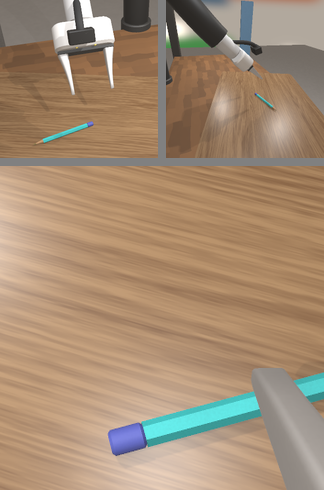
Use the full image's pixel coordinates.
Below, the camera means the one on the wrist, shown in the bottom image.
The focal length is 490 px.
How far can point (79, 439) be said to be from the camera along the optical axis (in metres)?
0.176

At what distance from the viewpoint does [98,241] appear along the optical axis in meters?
0.201

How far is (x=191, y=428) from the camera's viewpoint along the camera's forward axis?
172 millimetres

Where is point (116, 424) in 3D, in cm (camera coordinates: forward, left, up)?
(17.9, 1.6, -3.5)

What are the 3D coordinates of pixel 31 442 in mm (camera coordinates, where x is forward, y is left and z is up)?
(175, 47, -41)

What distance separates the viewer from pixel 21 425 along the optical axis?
0.177m

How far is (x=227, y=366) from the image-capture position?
0.616ft

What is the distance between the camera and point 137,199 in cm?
20.8

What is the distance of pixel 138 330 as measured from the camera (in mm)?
190

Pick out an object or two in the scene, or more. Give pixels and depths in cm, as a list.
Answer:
- pencil (248, 406): 17.5 cm

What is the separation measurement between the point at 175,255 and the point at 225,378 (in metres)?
0.054

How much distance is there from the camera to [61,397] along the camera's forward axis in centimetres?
18.0

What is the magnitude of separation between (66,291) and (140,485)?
79 millimetres
